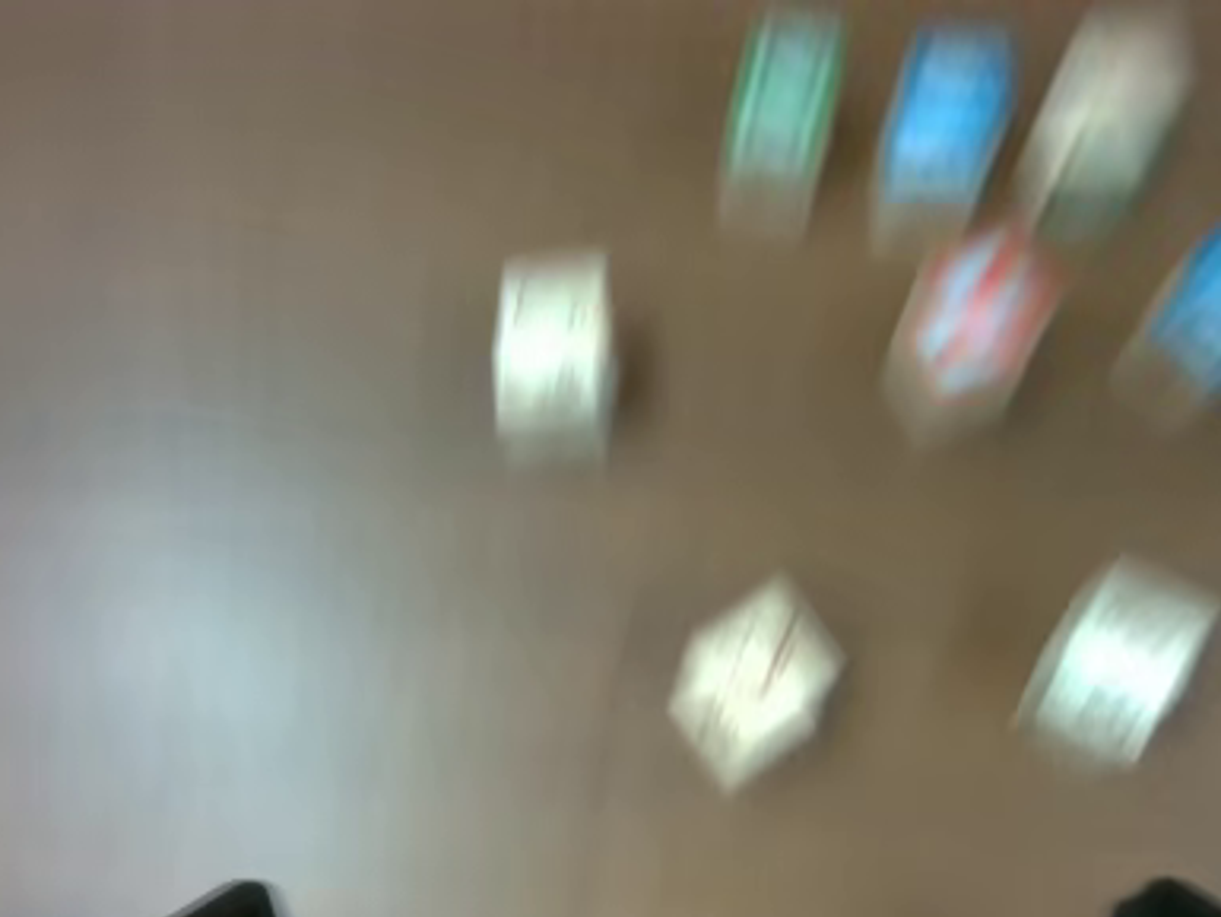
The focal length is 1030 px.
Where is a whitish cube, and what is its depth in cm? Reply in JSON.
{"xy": [1117, 661], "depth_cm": 26.4}
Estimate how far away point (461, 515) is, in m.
0.312
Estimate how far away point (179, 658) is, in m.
0.303
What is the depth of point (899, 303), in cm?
32.7
